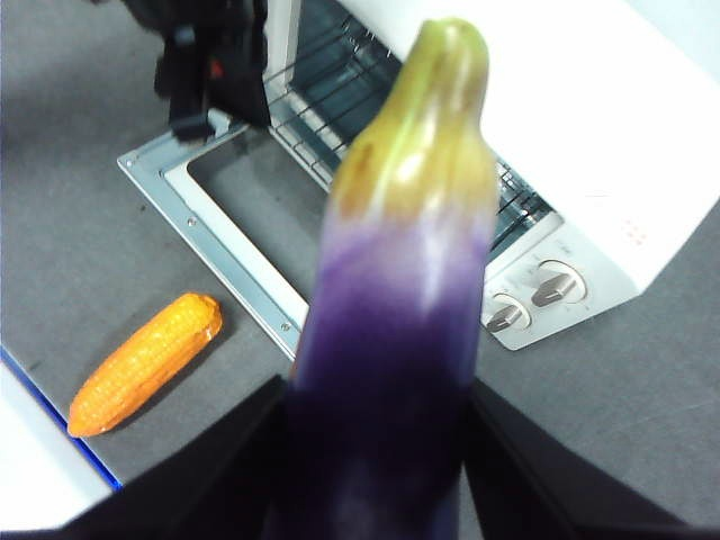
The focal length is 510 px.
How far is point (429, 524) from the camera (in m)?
0.095
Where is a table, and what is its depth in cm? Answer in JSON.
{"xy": [91, 259], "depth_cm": 44.1}
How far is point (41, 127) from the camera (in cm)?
47.6
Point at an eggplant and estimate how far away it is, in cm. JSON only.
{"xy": [399, 282], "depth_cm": 9.5}
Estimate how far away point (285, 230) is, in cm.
49.5
